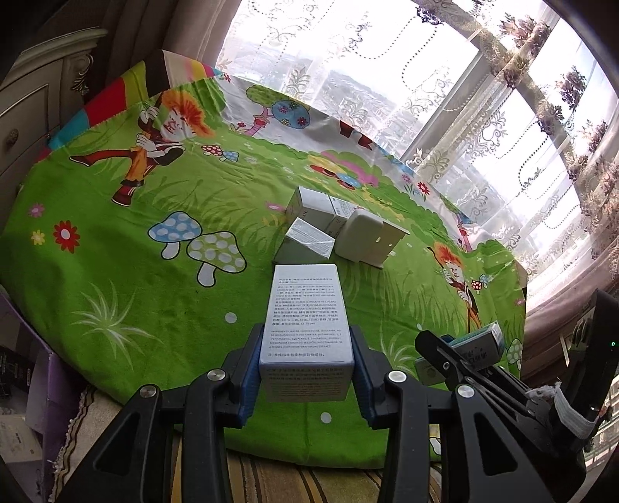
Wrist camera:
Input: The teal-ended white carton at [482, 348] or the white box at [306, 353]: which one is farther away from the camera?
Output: teal-ended white carton
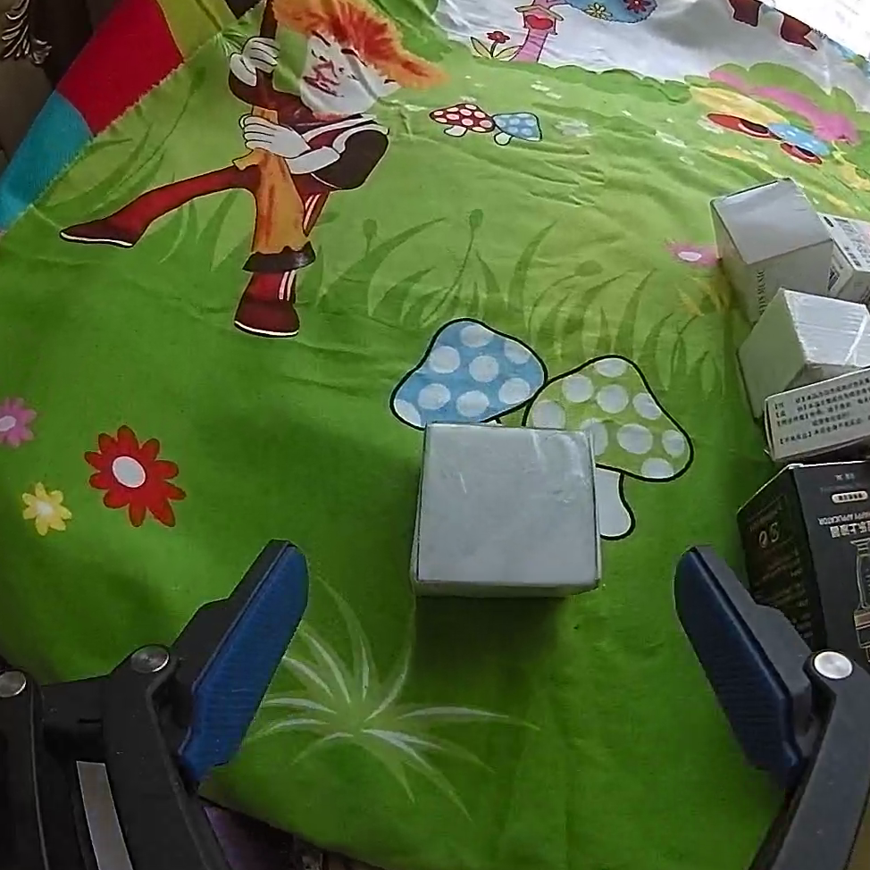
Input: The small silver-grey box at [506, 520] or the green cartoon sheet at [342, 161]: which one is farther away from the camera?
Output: green cartoon sheet
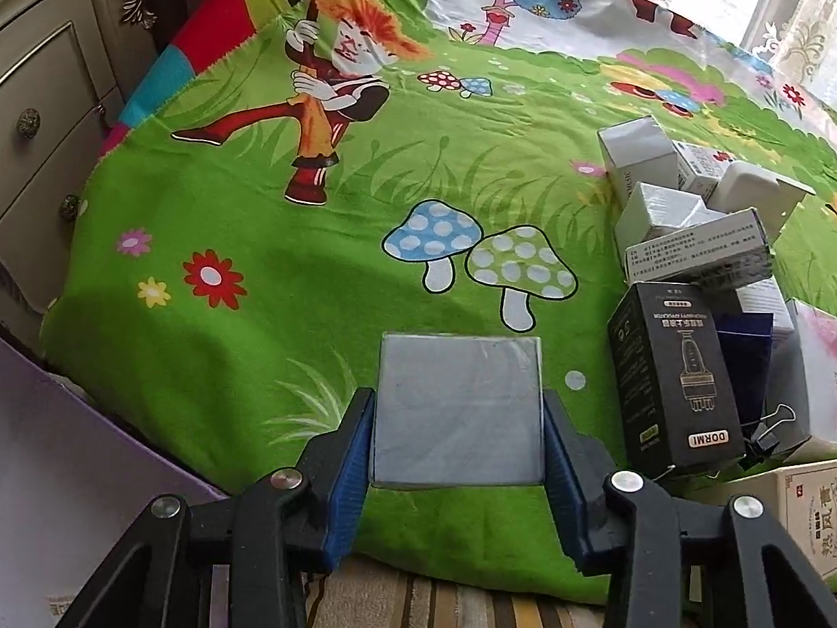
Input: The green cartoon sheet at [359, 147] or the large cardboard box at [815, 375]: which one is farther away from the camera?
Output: green cartoon sheet
